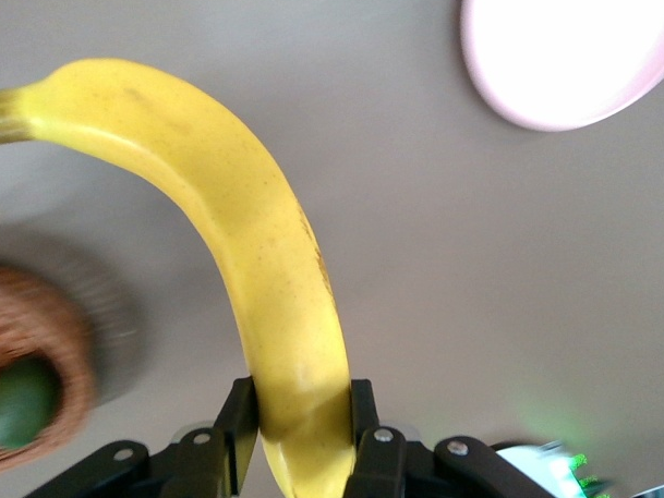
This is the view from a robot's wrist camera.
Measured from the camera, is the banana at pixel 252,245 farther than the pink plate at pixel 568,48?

No.

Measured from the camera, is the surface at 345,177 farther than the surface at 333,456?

Yes.

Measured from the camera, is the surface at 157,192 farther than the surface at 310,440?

Yes.

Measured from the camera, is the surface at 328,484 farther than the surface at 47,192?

No.

